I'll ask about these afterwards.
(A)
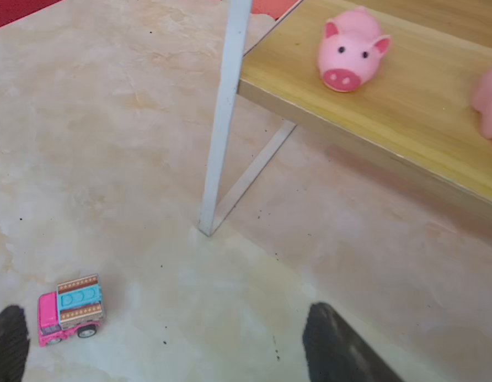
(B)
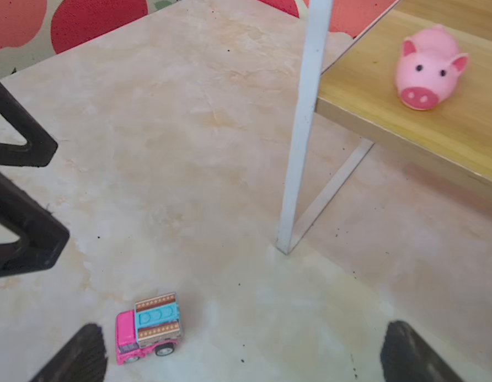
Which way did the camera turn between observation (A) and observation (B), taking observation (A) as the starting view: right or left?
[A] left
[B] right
A
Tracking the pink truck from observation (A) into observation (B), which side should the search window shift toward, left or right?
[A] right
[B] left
A
